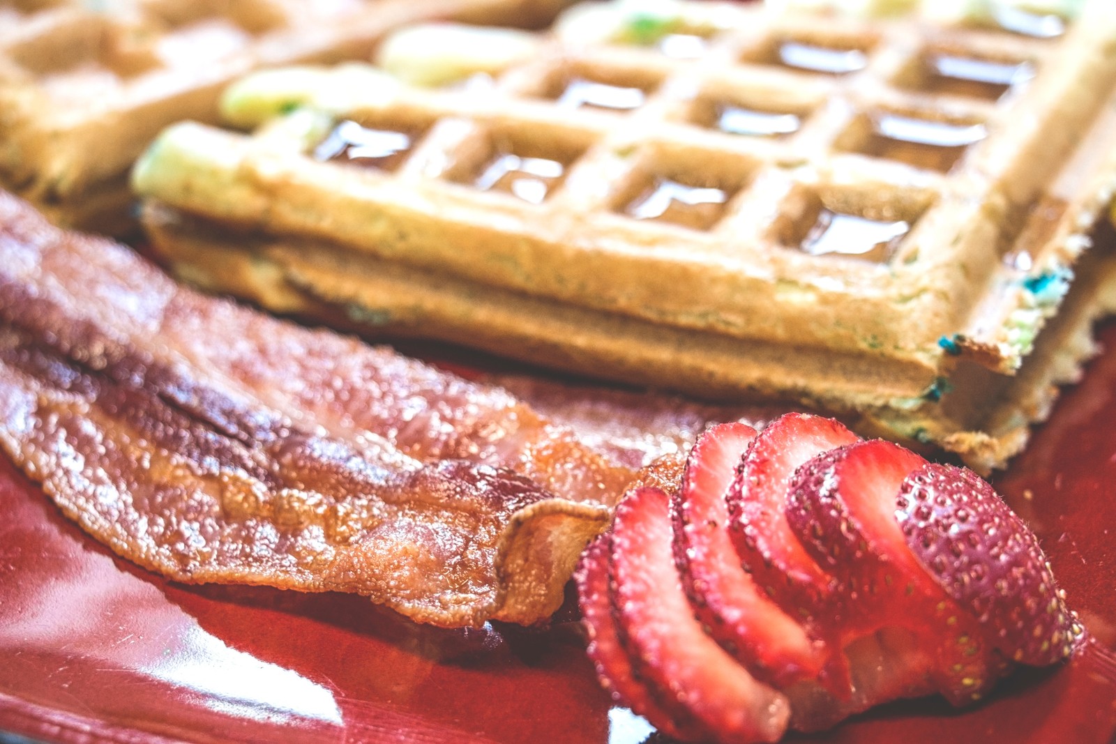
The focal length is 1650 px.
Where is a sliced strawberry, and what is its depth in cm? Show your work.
Location: (883, 572)
Endpoints: (820, 457), (954, 702)
Size in pixels = √((954 - 820)² + (702 - 457)²) = 279 px
Actual size ≈ 3.0 cm
Depth = focal length · actual size / size in pixels = 1650 · 3.0 / 279 = 17.7 cm
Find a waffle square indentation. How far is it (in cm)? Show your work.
Location: (846, 222)
Endpoints: (775, 222), (916, 221)
Size in pixels = √((916 - 775)² + (222 - 221)²) = 141 px
Actual size ≈ 2.0 cm
Depth = focal length · actual size / size in pixels = 1650 · 2.0 / 141 = 23.4 cm
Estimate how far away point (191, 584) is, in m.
0.211
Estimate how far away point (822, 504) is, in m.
0.176
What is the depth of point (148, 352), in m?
0.243
